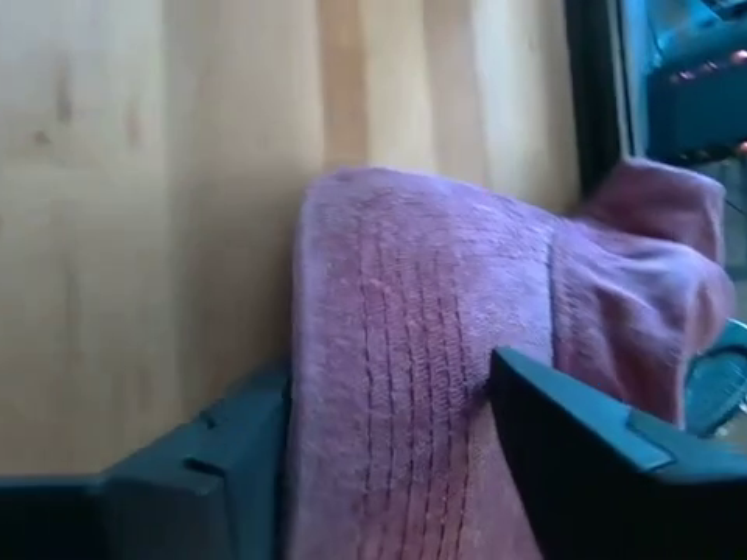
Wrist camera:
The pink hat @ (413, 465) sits 2.0 centimeters from the gripper's fingertips.
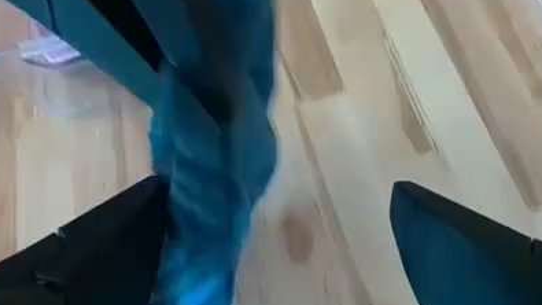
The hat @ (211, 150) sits 2.7 centimeters from the gripper's fingertips.
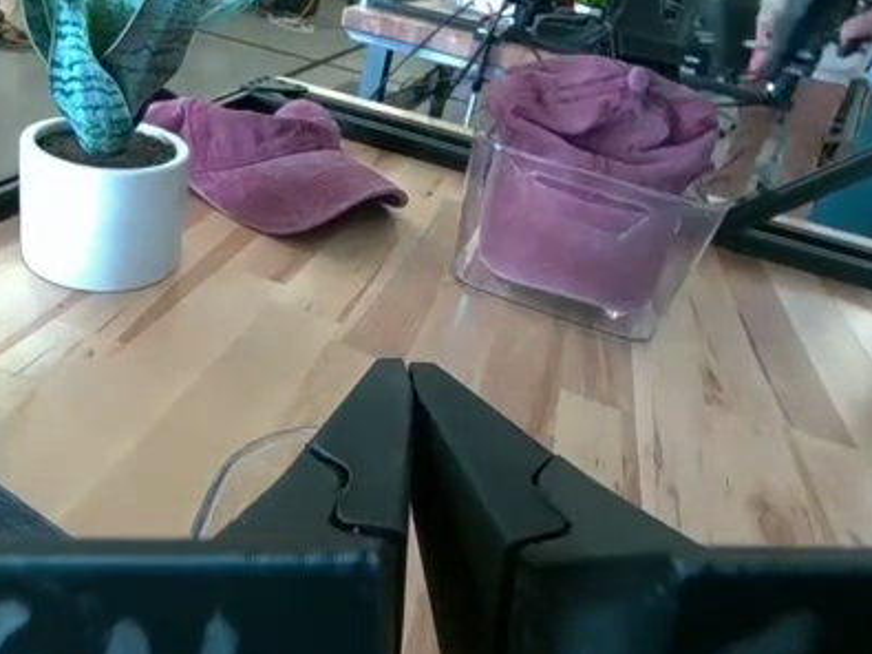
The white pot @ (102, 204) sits 32.6 centimeters from the gripper's fingertips.
